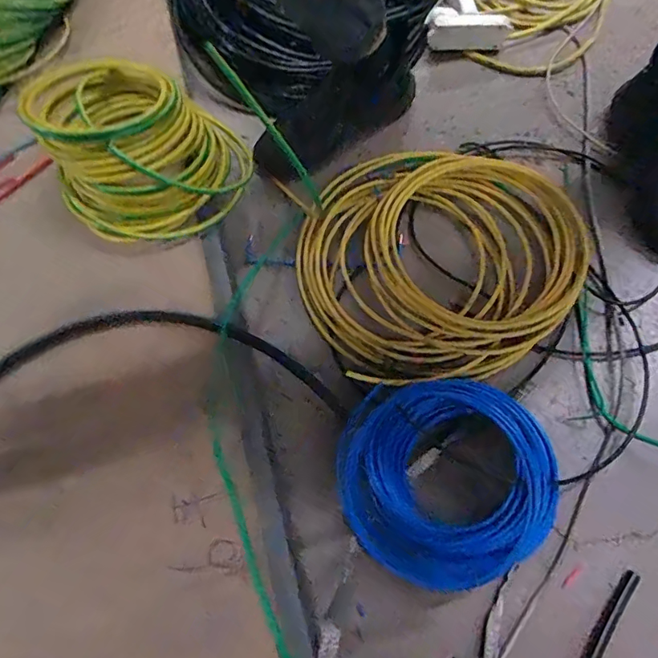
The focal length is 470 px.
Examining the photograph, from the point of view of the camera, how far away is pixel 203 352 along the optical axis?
1.715ft

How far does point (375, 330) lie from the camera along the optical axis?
1.931 ft

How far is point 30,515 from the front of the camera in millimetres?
464

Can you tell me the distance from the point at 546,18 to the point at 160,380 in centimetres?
83.7

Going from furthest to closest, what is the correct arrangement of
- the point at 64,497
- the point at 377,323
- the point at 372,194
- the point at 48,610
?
the point at 372,194 > the point at 377,323 > the point at 64,497 > the point at 48,610

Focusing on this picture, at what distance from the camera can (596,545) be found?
493 mm

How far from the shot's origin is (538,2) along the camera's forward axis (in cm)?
80.6

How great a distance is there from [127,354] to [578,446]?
1.679 ft

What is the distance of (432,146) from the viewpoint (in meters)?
0.734

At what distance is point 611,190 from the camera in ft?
2.072

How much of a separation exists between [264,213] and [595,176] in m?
0.466

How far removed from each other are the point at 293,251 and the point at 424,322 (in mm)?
218

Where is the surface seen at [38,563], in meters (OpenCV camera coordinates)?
(-0.276, 0.223, 0.446)

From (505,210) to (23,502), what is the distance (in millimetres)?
650

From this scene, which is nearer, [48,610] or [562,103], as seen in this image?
[48,610]

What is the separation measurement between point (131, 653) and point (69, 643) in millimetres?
60

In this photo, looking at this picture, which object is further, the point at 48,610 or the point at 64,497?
the point at 64,497

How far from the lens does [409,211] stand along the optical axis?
0.659 m

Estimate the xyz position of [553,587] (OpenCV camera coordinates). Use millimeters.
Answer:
(224, 258, 469)

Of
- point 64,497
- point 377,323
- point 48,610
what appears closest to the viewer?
point 48,610

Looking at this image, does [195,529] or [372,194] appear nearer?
[195,529]

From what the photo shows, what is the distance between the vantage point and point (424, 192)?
649 millimetres

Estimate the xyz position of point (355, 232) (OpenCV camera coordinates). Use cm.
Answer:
(3.5, -13.1, 63.7)
